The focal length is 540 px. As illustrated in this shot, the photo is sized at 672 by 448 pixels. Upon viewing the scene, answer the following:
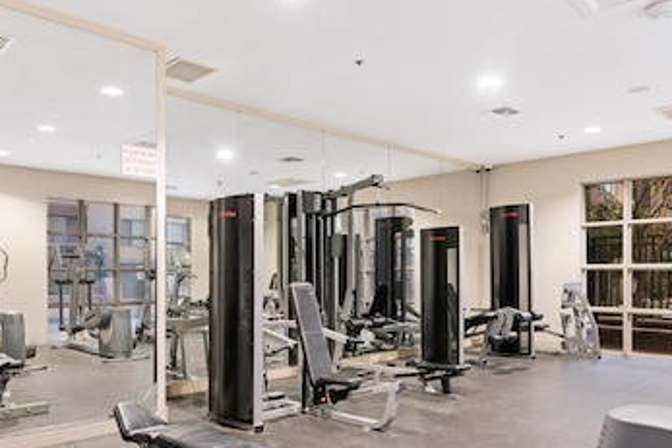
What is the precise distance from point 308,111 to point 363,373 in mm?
3056

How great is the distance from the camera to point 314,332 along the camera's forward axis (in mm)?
4607

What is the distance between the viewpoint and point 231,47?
180 inches

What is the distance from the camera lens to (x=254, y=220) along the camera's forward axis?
14.2ft

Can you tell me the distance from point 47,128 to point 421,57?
3.30m

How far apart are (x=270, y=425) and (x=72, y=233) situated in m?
2.44

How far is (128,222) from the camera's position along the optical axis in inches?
189

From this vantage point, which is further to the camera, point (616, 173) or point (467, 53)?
point (616, 173)

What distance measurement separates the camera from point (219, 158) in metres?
6.28

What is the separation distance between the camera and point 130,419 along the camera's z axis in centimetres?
284

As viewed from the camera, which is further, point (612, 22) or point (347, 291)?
point (347, 291)

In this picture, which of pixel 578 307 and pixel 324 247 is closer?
pixel 324 247

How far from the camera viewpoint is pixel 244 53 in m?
4.71

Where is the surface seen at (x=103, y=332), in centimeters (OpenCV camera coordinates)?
(-250, 118, 567)

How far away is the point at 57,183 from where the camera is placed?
4.68 metres

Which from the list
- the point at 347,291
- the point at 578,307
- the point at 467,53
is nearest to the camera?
the point at 467,53

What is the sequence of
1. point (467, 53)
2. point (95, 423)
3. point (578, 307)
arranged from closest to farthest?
point (95, 423), point (467, 53), point (578, 307)

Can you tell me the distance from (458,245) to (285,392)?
252 cm

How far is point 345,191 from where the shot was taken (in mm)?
5556

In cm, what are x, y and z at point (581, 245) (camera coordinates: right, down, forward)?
(391, 37, 873)

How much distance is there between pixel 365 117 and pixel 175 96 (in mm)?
2336

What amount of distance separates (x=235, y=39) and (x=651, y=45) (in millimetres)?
3434

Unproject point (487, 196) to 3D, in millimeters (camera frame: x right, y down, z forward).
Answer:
(2698, -454, 9836)
